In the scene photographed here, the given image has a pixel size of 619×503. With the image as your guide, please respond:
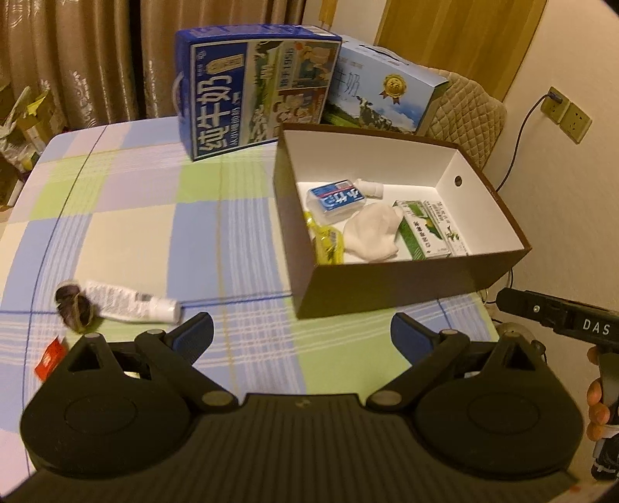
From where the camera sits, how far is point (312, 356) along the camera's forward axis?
316 mm

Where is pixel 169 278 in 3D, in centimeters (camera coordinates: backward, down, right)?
(-34.2, 3.9, -16.8)

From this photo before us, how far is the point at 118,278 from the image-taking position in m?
0.324

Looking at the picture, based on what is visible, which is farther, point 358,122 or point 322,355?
point 358,122

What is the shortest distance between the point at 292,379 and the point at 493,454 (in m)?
0.284

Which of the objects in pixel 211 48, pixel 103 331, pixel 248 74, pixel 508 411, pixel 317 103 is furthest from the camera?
pixel 317 103

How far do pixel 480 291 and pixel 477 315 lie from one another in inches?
2.03

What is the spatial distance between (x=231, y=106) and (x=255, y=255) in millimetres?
252

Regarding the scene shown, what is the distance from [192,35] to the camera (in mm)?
316

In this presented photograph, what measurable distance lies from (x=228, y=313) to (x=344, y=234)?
193 millimetres

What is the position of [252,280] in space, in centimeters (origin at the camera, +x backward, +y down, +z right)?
(-36.3, 4.2, -6.3)

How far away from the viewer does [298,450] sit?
45mm

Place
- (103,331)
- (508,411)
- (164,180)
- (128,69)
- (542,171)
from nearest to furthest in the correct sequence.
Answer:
(508,411) < (103,331) < (164,180) < (542,171) < (128,69)

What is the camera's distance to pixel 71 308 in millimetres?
246

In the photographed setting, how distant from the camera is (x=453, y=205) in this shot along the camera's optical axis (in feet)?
1.666

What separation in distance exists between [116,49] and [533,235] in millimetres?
1831

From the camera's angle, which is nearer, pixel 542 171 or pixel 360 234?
pixel 360 234

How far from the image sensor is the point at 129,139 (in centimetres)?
49.1

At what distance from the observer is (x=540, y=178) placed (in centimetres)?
62.5

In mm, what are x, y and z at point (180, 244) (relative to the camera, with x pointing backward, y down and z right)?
(-374, -4, -165)

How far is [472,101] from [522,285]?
58.2 cm

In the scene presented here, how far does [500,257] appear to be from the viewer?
320 millimetres

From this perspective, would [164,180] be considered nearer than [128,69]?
Yes
